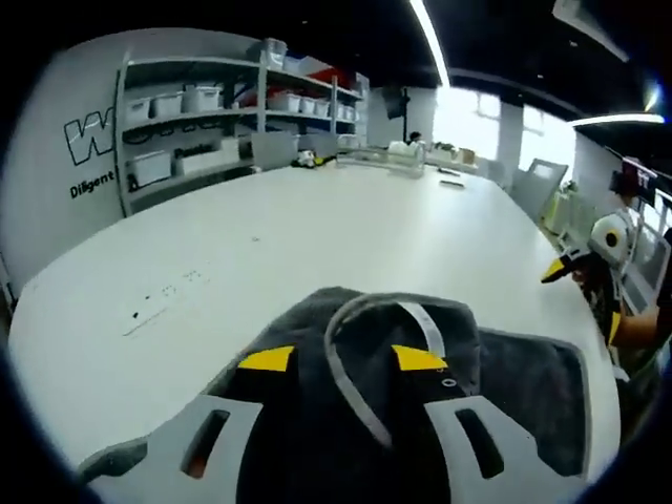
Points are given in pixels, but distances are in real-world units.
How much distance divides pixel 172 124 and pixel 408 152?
233.1 cm

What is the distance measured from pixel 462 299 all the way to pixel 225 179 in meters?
2.812

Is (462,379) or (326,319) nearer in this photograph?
(462,379)

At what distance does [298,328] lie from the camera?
0.183 m

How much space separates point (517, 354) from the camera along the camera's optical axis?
148 mm

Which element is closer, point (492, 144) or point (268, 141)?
point (268, 141)

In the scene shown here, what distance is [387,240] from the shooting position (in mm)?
364

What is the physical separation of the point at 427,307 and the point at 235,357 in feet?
0.538

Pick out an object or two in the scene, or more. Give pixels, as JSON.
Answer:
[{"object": "towel", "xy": [524, 389]}]

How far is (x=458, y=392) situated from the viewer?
0.067m

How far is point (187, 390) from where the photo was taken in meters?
0.120

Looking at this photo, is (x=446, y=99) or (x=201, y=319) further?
(x=446, y=99)

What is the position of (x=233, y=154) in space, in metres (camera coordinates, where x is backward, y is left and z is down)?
(-2.087, 1.181, -1.067)

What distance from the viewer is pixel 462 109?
424.0 cm

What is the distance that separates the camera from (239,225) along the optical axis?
40.9 centimetres

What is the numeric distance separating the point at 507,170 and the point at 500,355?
6.236 meters

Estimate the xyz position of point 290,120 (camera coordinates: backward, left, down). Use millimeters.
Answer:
(-3073, 811, -2114)

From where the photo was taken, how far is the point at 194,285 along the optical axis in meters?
0.238
